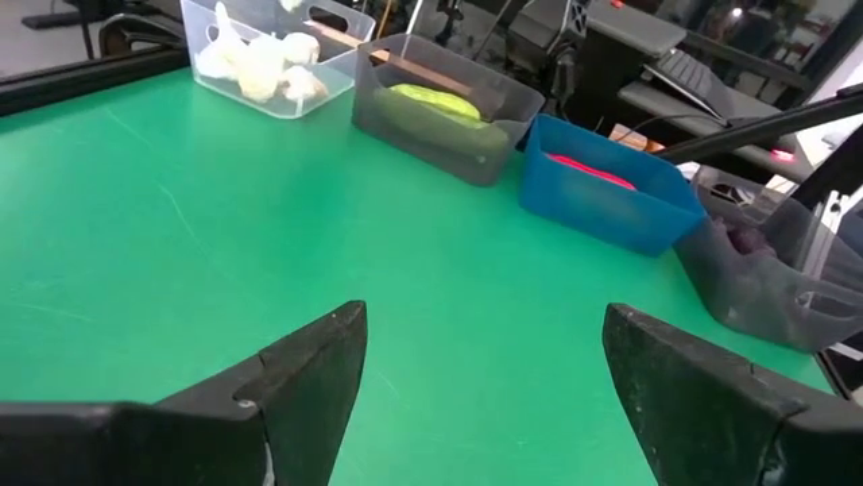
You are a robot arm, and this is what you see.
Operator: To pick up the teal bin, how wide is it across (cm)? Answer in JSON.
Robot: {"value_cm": 18.2}
